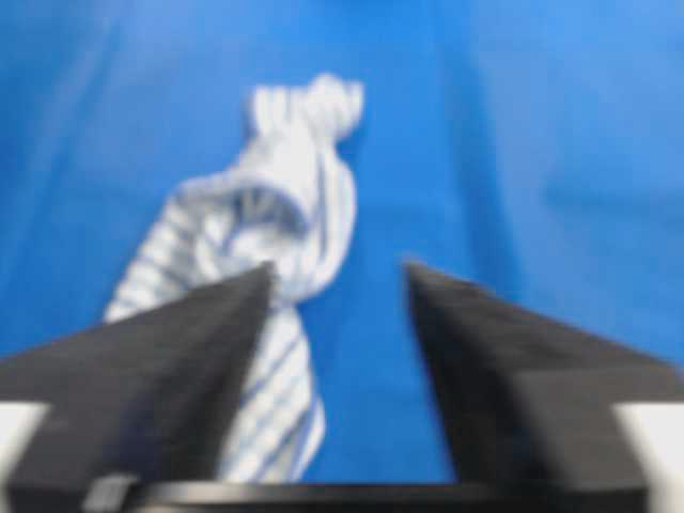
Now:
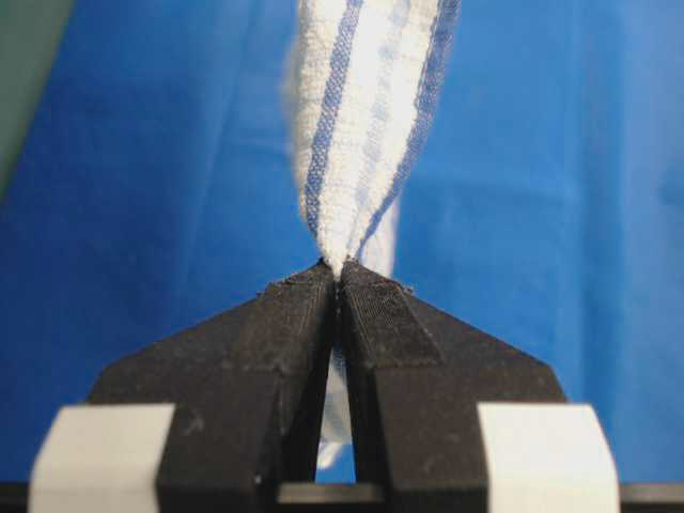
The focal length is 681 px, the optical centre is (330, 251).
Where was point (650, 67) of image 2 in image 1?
[514, 78]
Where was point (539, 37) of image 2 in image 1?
[402, 60]
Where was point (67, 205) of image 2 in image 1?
out of view
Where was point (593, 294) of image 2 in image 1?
[491, 263]
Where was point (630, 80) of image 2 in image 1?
[496, 88]
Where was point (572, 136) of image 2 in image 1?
[446, 132]
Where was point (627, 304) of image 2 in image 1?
[530, 270]
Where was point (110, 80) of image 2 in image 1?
out of view
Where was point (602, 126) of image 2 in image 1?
[475, 123]
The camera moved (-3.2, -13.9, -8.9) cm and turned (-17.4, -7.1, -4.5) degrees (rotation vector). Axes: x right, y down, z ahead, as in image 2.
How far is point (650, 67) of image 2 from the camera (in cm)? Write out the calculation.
Same point in image 1: (514, 78)
Lens distortion: small
Without the rotation = (514, 78) rotated by (17.4, 7.1, 4.5) degrees = (667, -162)
Disparity in y = -162 − 67 = -229 px
Pixels from centre = -162 − 251 = -413 px
Depth = (focal length × move down − pixels from centre × move ahead) / disparity = (681 × (-13.9) − (-413) × (-8.9)) / (-229) = (-9465.9 − 3675.7) / (-229) = -13141.6 / (-229) = 57.4 cm
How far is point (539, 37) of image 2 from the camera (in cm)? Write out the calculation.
Same point in image 1: (402, 60)
Lens distortion: small
Without the rotation = (402, 60) rotated by (17.4, 7.1, 4.5) degrees = (534, -189)
Disparity in y = -189 − 37 = -226 px
Pixels from centre = -189 − 251 = -440 px
Depth = (focal length × move down − pixels from centre × move ahead) / disparity = (681 × (-13.9) − (-440) × (-8.9)) / (-226) = (-9465.9 − 3916) / (-226) = -13381.9 / (-226) = 59.2 cm
